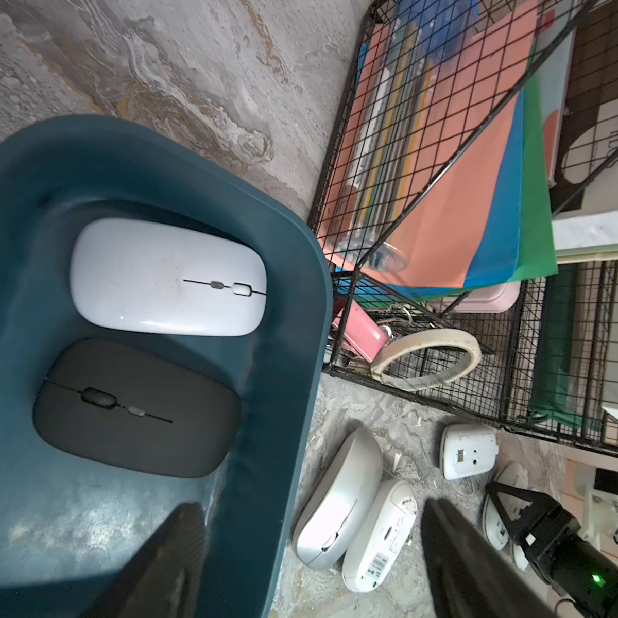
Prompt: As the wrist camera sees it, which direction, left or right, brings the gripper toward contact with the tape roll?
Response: Right.

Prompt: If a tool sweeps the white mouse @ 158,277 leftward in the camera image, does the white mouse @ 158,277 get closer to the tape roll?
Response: No.

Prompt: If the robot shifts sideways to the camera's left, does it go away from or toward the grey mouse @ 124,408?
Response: Toward.

